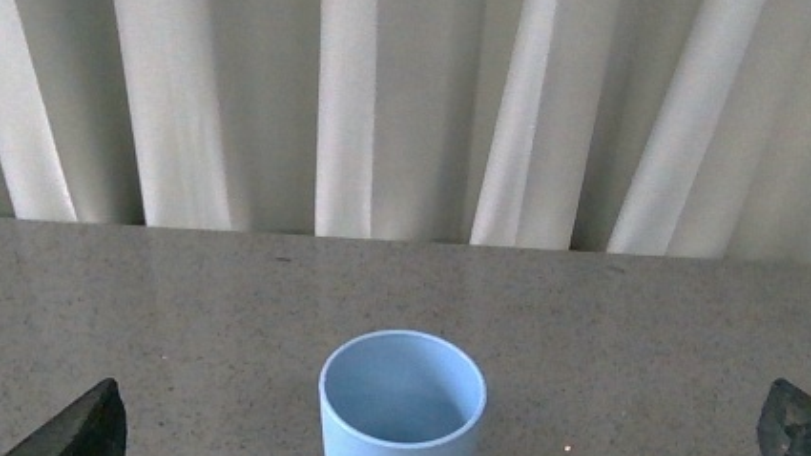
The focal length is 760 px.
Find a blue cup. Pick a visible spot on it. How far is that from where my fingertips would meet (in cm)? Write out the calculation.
Where the fingertips would meet: at (430, 408), depth ≈ 10.2 cm
Blue cup: at (405, 397), depth ≈ 40.3 cm
Ahead = object depth - fingertip depth = 40.3 - 10.2 = 30.1 cm
Right of the fingertips ≈ 1.3 cm
Down from the fingertips ≈ 5.8 cm
Distance = sqrt(ahead^2 + right^2 + down^2) = sqrt(30.1^2 + 1.3^2 + 5.8^2) = 30.7 cm
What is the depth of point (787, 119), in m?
0.595
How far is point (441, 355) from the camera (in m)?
0.381
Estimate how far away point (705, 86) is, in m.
0.549
